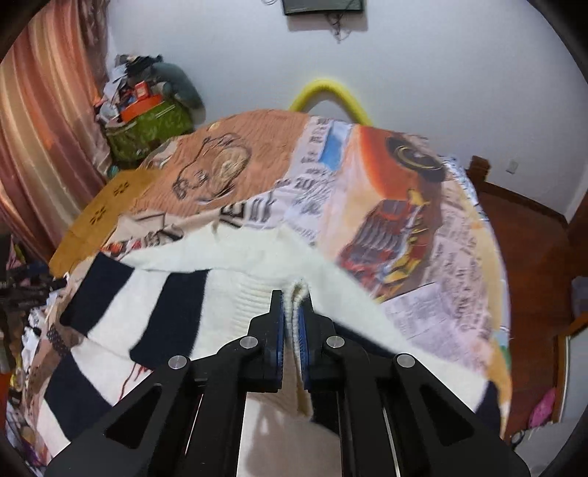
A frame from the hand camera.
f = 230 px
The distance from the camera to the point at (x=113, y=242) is 0.408 metres.
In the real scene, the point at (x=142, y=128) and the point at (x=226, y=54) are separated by 0.688 metres, point to point.
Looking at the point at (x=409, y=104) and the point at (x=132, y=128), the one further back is the point at (x=132, y=128).
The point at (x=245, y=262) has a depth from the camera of 0.263 metres.
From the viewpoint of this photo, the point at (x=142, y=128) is 1.057 metres away.
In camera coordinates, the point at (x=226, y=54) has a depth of 0.971 metres.
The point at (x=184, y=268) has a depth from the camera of 0.278 metres.
